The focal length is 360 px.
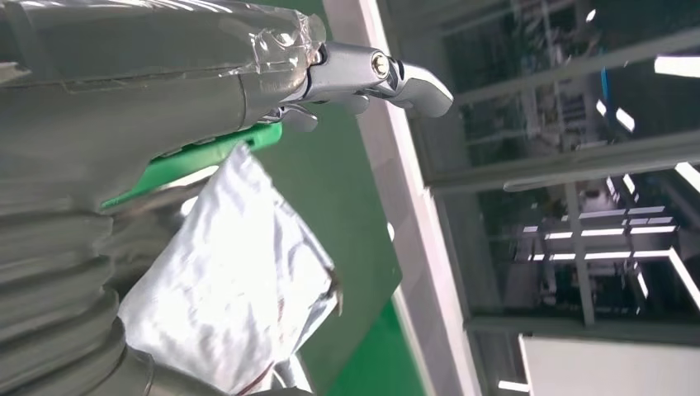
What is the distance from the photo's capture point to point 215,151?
0.294 m
